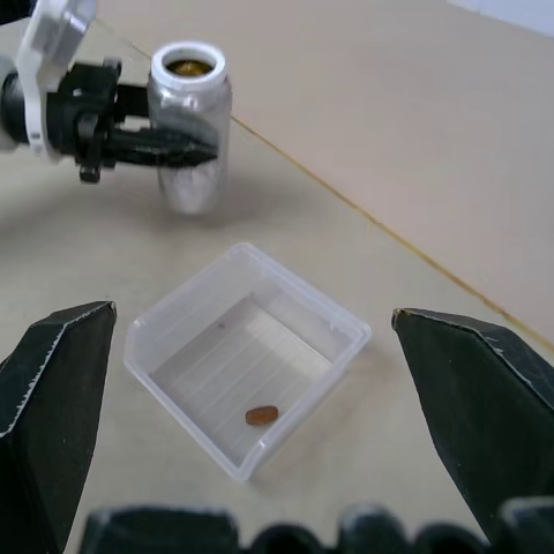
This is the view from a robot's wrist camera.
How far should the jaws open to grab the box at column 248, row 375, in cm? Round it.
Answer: 11 cm
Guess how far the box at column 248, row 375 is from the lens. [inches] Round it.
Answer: 10 in
